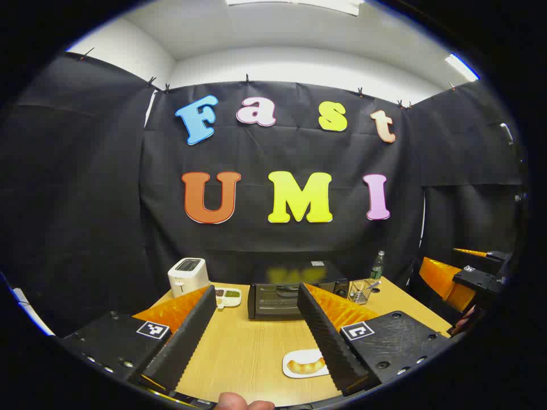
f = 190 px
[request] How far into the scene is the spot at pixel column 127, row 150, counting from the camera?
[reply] 26.2 inches.
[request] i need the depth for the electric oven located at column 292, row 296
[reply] 19.3 inches.
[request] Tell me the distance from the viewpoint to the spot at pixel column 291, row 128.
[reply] 36.5 inches.
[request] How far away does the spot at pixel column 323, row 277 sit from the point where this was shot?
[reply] 20.6 inches.
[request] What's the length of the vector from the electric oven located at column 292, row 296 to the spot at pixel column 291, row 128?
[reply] 35.9 inches.
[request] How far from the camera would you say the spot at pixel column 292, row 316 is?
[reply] 19.6 inches.
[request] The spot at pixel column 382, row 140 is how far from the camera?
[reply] 33.8 inches.
